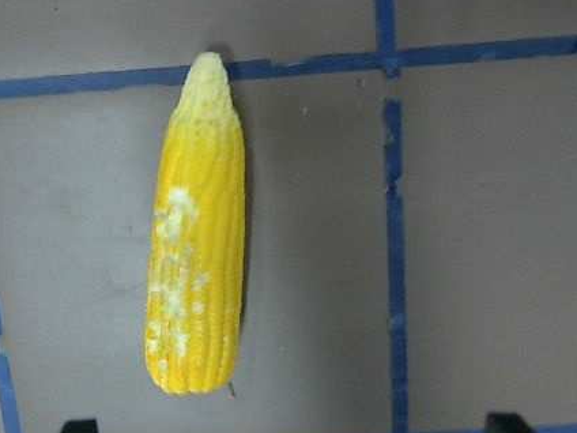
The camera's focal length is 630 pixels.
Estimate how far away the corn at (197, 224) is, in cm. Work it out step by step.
Actual size ≈ 18.0 cm
Edge pixels: (188, 392), (208, 53)
Apparent size = √((208 − 188)² + (392 − 53)²) = 340 px
Depth = focal length × actual size ÷ apparent size = 630 × 18.0 ÷ 340 = 33.4 cm
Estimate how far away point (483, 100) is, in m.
0.34
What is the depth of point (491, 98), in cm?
34.4
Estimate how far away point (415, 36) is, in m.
0.34
